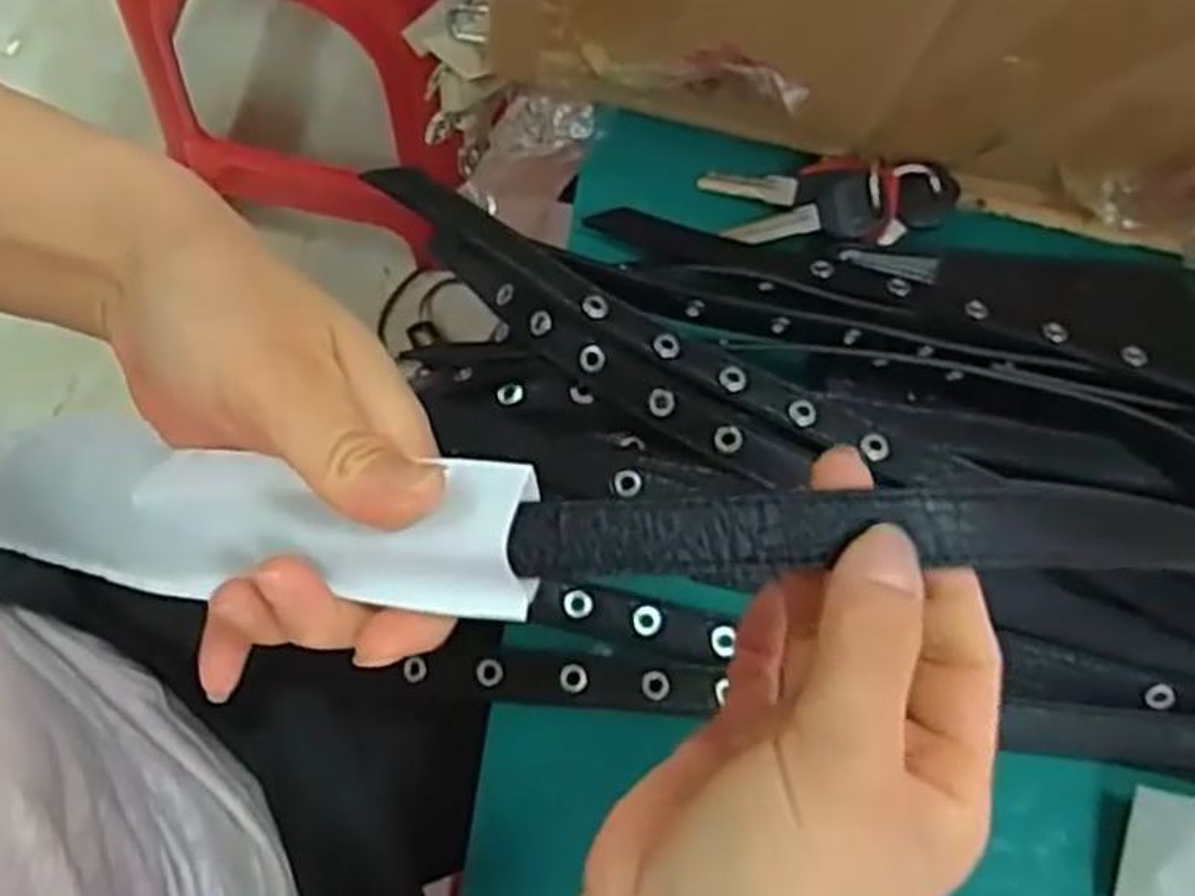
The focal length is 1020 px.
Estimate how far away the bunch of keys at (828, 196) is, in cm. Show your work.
Edge pixels: (697, 186), (960, 191)
True size ≈ 11.1 cm
Size in the image = √((960 − 697)² + (191 − 186)²) = 263 px
Distance = focal length × true size ÷ size in the image = 1020 × 11.1 ÷ 263 = 43.0 cm
